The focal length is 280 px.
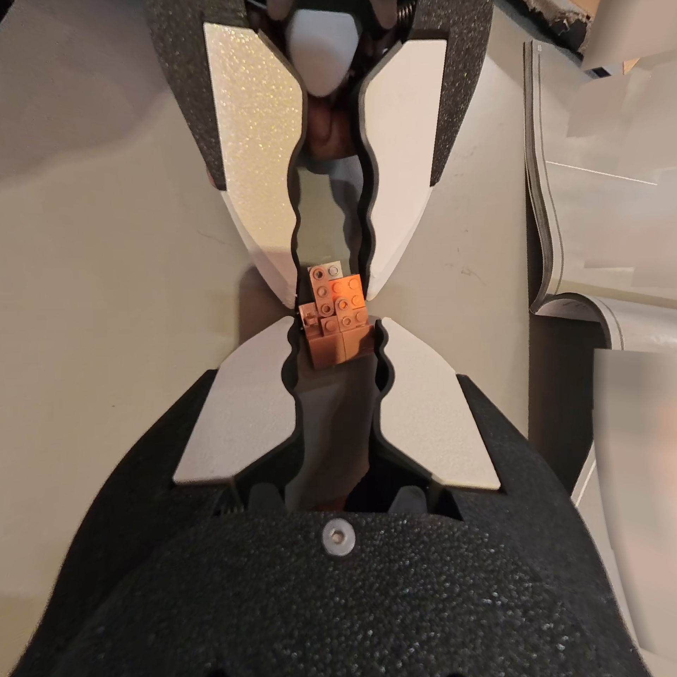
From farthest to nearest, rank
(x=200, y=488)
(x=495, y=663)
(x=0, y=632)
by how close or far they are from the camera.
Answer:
(x=0, y=632), (x=200, y=488), (x=495, y=663)

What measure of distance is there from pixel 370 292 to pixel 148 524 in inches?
4.48

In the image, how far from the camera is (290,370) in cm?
10.0

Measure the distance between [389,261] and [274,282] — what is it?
0.170 feet

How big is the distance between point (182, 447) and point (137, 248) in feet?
0.39

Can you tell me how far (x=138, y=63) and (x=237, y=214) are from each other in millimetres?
137

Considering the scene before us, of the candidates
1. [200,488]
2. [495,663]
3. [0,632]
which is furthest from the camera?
[0,632]

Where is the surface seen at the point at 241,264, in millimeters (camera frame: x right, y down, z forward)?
(-51, -39, 148)

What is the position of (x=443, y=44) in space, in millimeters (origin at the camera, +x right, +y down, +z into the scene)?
(32, -91, 88)

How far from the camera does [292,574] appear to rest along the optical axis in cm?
4.5

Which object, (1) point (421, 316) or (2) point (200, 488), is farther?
(1) point (421, 316)

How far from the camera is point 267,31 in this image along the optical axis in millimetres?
90

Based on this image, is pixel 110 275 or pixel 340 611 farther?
pixel 110 275

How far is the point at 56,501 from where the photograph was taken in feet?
0.40

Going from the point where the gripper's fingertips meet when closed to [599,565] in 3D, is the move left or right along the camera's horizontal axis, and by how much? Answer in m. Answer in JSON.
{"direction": "right", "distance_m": 0.047}

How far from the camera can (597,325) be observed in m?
0.17

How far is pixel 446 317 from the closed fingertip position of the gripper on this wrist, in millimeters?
64

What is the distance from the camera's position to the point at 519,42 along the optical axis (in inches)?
7.68

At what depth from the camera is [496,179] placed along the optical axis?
17.8 cm

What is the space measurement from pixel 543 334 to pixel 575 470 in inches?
3.04

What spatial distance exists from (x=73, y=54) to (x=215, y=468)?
0.23 meters

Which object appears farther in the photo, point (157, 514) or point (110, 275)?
point (110, 275)

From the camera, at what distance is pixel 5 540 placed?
0.12m

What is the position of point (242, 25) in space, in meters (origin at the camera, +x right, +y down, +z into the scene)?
(-0.026, -0.086, 0.078)

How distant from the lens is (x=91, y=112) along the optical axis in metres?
0.15

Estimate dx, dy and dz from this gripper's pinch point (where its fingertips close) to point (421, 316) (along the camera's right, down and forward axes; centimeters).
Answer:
(4.7, -0.4, 1.4)

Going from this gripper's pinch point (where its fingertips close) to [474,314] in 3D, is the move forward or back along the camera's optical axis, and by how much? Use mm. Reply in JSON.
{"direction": "forward", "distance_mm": 19}
